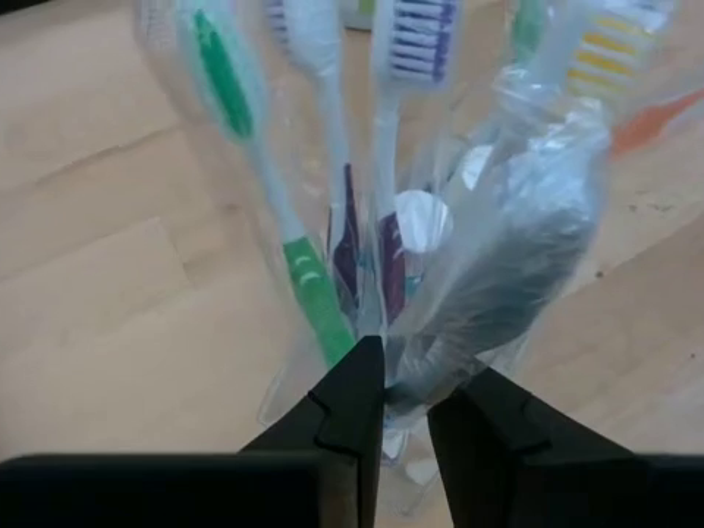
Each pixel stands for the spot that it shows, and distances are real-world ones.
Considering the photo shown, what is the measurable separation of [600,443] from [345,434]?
33mm

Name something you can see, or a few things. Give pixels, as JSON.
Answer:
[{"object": "wrapped grey toothbrush", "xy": [408, 385]}]

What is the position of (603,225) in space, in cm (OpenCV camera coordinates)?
(14.1, -2.2, 26.4)

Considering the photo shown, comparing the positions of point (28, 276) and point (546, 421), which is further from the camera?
point (28, 276)

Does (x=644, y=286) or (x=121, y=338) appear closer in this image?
(x=121, y=338)

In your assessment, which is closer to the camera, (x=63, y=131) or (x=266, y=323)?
(x=266, y=323)

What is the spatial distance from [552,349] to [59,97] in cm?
29.7

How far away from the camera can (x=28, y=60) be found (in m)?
0.270

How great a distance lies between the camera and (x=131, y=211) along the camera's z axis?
24.4cm

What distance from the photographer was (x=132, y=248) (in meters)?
0.237

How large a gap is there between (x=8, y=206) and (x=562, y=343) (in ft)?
0.947

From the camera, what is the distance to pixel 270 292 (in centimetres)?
23.5

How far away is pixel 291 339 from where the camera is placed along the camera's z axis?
22.8 cm

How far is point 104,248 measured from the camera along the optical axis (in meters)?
0.236

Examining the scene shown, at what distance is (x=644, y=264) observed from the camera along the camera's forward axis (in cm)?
25.7

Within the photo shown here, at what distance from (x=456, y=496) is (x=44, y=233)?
0.237 metres

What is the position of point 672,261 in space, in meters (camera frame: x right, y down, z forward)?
(0.178, -0.001, 0.260)

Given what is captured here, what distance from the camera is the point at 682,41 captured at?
318 mm
